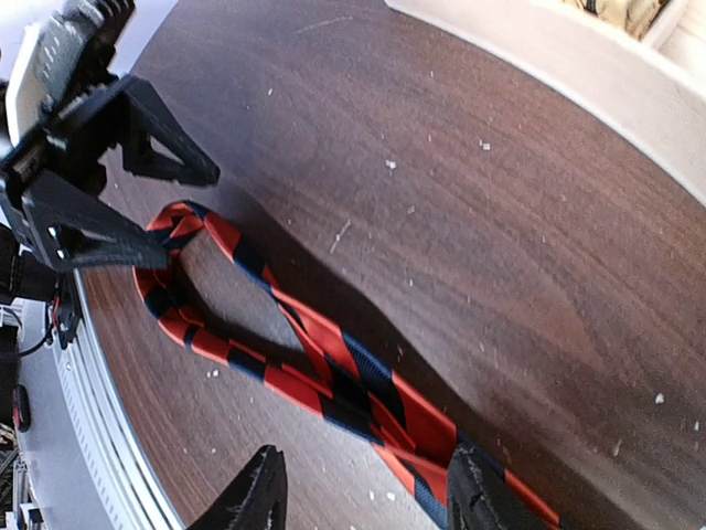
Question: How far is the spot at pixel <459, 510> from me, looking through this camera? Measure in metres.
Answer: 0.079 metres

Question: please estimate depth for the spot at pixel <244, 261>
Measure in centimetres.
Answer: 18.7 centimetres

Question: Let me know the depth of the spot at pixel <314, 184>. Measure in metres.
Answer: 0.202 metres

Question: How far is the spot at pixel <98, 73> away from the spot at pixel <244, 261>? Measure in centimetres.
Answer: 14.2 centimetres

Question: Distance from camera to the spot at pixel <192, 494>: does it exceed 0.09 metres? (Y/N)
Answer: Y

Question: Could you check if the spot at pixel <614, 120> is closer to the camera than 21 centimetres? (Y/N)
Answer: Y

